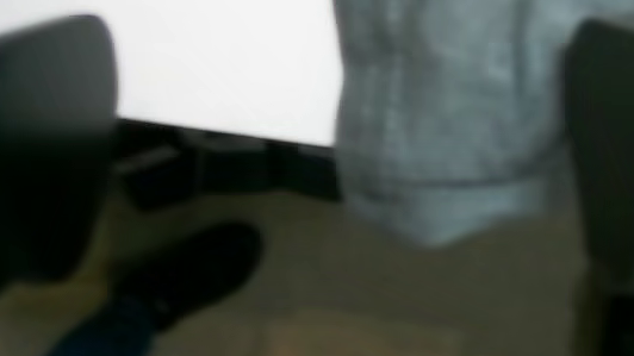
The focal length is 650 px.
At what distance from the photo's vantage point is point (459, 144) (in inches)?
5.12

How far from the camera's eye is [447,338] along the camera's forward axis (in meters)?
0.81

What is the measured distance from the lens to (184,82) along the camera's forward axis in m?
0.14

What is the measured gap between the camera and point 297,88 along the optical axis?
13.6 cm

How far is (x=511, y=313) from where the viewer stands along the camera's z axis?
31.19 inches

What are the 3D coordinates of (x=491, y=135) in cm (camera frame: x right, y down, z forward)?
(3.5, -0.9, 12.9)

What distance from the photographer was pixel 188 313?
2.761ft

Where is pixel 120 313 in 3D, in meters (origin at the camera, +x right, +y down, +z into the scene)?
(-0.231, 0.158, 0.808)

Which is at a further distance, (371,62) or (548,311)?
(548,311)

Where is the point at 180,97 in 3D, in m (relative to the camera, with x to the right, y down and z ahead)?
(-0.029, -0.018, 0.141)

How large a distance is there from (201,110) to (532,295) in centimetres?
71.9

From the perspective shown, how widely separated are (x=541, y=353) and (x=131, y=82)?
760 millimetres

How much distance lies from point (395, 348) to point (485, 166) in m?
0.73

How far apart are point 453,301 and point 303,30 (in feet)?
2.34

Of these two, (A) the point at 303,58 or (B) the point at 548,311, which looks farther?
(B) the point at 548,311

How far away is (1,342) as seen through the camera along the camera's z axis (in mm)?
912

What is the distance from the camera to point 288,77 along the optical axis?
5.35 inches

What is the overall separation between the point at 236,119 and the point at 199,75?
0.041 feet

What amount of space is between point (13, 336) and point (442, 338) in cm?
56.2

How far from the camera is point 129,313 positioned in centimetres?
81.4
